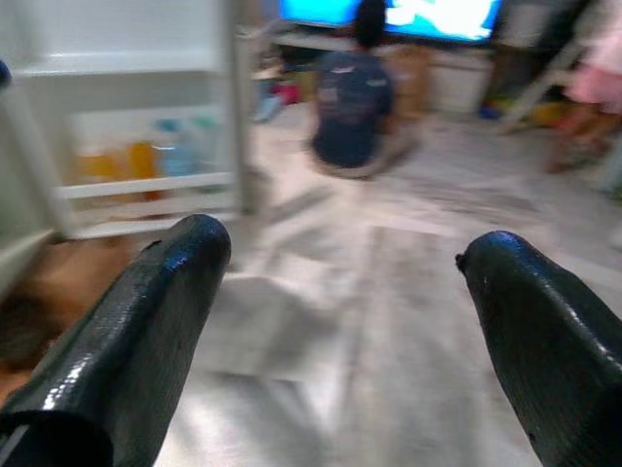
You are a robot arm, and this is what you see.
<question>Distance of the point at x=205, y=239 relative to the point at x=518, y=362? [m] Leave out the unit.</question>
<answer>0.070</answer>
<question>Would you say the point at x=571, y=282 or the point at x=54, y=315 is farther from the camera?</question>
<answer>point at x=54, y=315</answer>
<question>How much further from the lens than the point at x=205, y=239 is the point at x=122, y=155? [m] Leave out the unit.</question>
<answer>0.783</answer>
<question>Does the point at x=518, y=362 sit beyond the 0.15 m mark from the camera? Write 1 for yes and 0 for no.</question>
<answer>0</answer>
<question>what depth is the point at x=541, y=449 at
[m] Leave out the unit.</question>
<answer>0.072</answer>
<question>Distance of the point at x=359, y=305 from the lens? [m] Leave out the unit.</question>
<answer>1.147</answer>
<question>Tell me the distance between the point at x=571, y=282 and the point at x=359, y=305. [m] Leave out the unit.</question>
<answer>1.098</answer>
